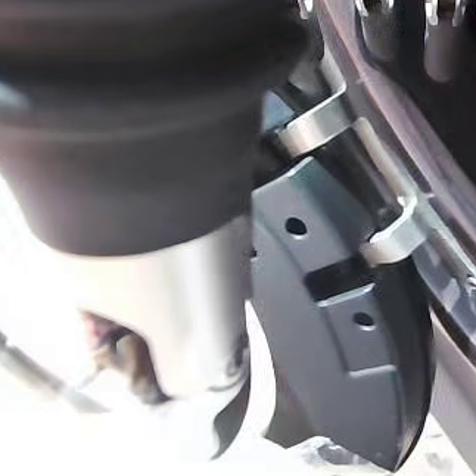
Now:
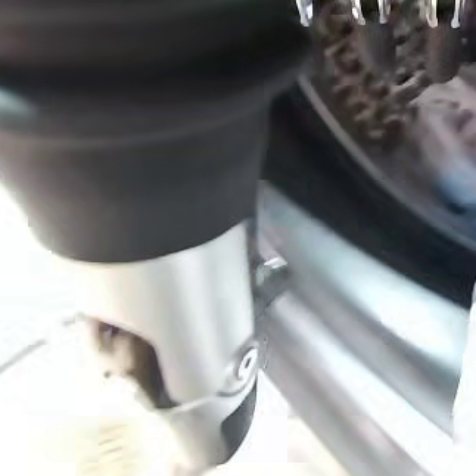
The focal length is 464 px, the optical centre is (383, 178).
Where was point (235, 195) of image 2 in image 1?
on the gripper
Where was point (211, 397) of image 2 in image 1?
on the gripper
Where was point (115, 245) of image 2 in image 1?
on the gripper
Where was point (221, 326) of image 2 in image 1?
on the gripper
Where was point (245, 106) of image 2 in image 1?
on the gripper
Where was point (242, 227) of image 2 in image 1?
on the gripper
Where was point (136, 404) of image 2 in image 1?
on the gripper
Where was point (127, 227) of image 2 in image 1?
on the gripper
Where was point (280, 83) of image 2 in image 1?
on the gripper
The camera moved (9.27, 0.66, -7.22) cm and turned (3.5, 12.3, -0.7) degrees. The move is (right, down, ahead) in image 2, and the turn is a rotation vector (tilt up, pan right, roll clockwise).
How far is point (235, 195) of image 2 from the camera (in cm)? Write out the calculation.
Match in image 1: it moves with the camera, so can't triangulate
Estimated depth: about 7.2 cm
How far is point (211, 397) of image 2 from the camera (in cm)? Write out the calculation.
Match in image 1: it moves with the camera, so can't triangulate
Estimated depth: about 8.6 cm
